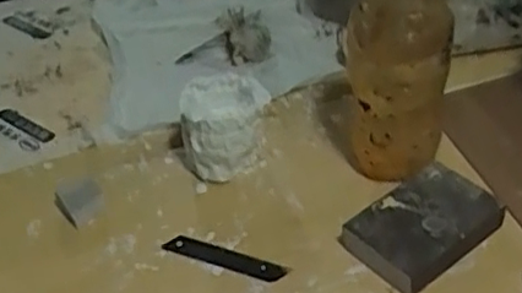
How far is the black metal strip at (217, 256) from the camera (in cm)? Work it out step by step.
Edge pixels: (169, 240), (283, 276)
Real size ≈ 9.0 cm
Size in the image = √((283 − 169)² + (276 − 240)²) = 120 px
Focal length ≈ 730 px
Depth = focal length × real size ÷ size in the image = 730 × 9.0 ÷ 120 = 54.8 cm
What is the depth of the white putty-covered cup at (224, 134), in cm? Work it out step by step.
Edge pixels: (225, 72), (224, 182)
Real size ≈ 9.0 cm
Size in the image = √((225 − 224)² + (182 − 72)²) = 110 px
Depth = focal length × real size ÷ size in the image = 730 × 9.0 ÷ 110 = 59.7 cm
